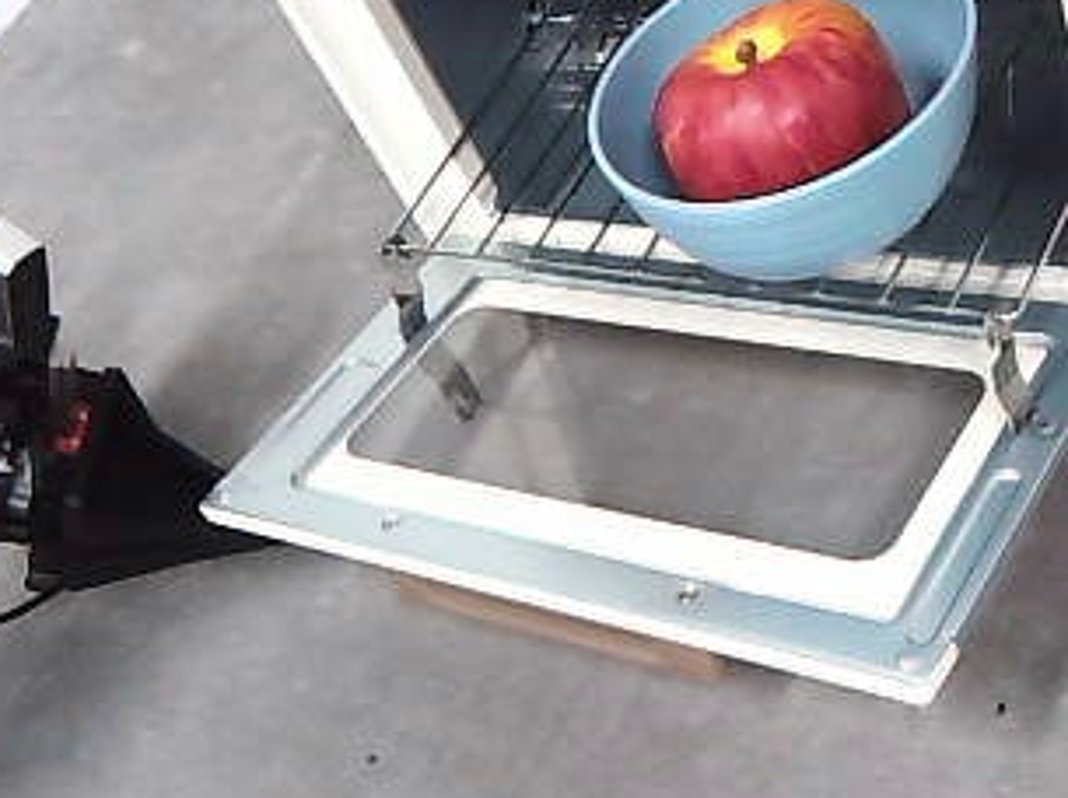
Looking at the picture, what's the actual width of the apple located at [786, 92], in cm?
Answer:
7.2 centimeters, roughly.
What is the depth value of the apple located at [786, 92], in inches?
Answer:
Roughly 17.5 inches from the viewpoint.
